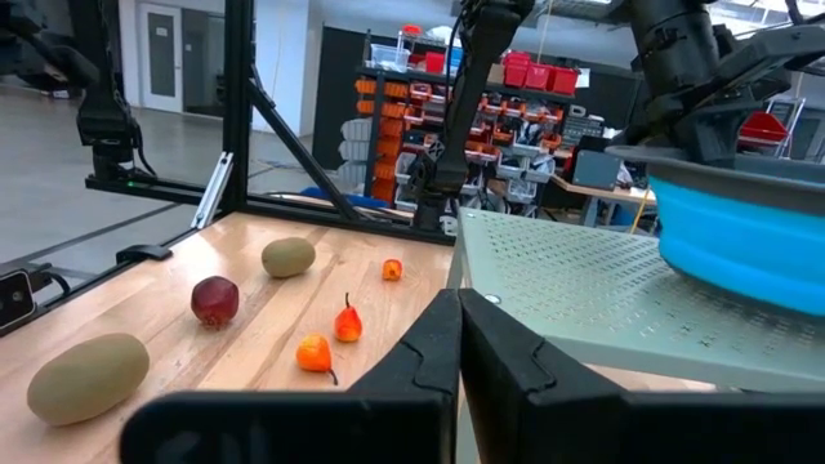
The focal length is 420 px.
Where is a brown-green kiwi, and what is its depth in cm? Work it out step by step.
Pixel: (93, 375)
Edge pixels: (70, 348), (106, 409)
Apparent size = sqrt((106 - 70)^2 + (409 - 348)^2) = 71 px
Actual size: about 5.0 cm
Distance from the camera = focal length * actual size / apparent size = 420 * 5.0 / 71 = 29.6 cm
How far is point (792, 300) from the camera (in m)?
0.237
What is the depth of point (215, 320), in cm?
41.0
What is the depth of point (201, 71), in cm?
482.1
